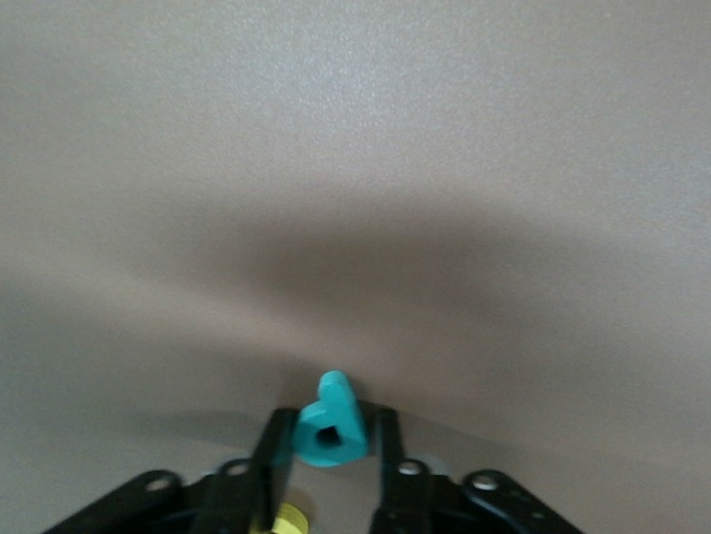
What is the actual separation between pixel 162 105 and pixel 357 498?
0.504 ft

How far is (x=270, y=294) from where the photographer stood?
0.473 feet

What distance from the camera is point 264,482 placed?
0.415ft

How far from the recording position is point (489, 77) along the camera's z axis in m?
0.126

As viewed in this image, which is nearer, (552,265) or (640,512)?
(552,265)

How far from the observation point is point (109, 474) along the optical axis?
0.164m

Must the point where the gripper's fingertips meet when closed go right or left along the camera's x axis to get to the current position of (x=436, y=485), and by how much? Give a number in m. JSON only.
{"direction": "right", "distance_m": 0.031}

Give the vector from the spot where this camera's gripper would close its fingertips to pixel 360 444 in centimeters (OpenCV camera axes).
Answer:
(1.1, -0.4, -1.9)

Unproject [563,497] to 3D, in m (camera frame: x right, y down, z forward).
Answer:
(0.078, 0.086, 0.162)

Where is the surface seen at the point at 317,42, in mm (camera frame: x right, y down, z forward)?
(-12, -67, 125)

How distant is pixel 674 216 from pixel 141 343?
0.181m

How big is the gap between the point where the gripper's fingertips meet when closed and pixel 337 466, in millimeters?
12

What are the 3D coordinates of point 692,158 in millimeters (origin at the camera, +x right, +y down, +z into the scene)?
(102, -35, 130)

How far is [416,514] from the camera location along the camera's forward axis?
0.299ft

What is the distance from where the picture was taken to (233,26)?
0.407 feet

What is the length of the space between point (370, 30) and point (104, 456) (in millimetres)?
176

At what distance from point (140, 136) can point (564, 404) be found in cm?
16.8

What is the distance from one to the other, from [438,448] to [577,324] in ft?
0.217

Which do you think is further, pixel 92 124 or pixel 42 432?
pixel 42 432

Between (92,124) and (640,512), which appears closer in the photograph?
(92,124)

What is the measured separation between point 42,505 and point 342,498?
11.8 cm

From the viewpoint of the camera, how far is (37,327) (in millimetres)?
149

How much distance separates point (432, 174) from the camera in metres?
0.133

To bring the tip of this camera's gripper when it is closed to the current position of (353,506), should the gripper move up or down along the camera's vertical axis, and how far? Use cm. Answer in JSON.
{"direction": "down", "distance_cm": 2.8}

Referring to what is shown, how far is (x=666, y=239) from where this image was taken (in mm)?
137
